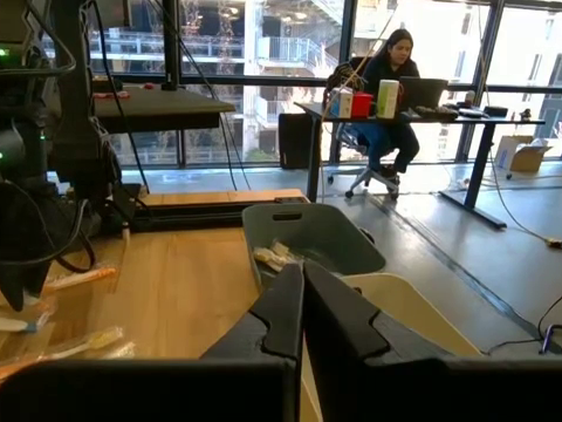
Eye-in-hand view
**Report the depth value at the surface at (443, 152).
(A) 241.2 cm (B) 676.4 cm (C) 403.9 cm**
C

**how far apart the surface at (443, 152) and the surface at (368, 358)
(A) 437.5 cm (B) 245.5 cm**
A

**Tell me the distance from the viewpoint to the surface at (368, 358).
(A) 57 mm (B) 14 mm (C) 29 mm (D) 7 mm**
A

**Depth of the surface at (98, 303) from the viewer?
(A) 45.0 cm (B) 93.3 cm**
A

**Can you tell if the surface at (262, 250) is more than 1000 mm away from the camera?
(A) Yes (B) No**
B

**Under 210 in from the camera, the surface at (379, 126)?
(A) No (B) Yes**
B

